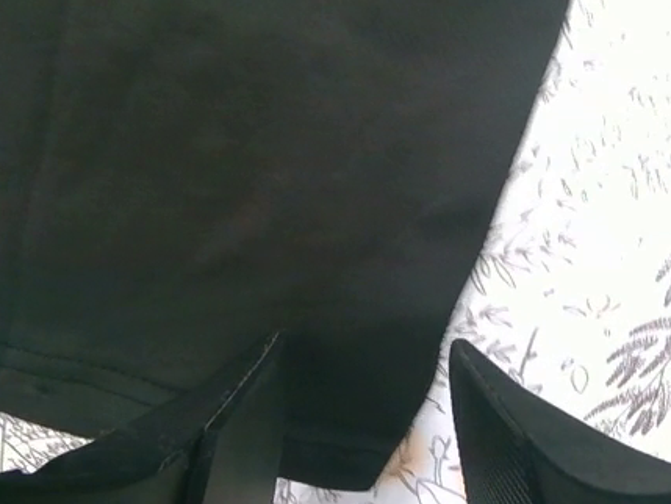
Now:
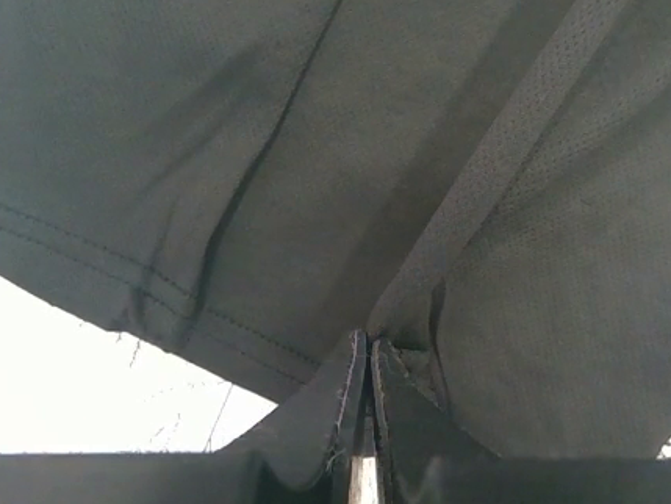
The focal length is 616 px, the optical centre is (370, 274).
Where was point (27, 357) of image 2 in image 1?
out of view
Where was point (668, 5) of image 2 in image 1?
out of view
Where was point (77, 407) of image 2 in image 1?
out of view
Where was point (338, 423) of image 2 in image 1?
on the gripper
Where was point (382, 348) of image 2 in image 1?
on the gripper
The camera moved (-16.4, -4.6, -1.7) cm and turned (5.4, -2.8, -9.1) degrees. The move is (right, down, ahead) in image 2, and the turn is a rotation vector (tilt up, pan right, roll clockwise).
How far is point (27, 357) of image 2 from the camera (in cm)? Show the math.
Match in image 1: out of view, so can't triangulate
Depth by eye: about 18.9 cm
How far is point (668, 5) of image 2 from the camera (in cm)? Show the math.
Match in image 1: out of view, so can't triangulate
Depth by eye: about 14.9 cm
